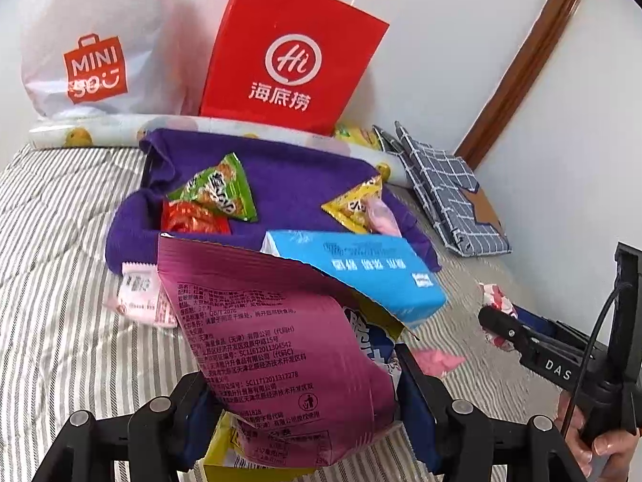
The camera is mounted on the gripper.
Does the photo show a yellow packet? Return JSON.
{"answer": true}
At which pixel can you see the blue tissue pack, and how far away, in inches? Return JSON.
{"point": [368, 272], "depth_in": 9.0}
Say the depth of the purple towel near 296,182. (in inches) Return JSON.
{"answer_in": 15.5}
